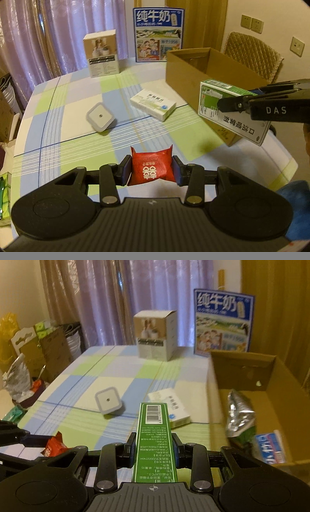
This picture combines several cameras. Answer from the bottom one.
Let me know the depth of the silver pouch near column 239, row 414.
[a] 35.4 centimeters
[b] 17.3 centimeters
[a]

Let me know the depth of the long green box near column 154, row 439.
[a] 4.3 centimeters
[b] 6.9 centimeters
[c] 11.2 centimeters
[c]

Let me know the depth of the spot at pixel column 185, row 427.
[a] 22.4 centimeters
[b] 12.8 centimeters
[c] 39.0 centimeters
[c]

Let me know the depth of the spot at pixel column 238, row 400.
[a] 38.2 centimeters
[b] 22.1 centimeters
[a]

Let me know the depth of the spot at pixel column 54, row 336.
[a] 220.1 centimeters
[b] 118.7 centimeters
[b]

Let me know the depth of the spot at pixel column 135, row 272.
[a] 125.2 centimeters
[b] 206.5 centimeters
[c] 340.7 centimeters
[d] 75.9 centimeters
[a]

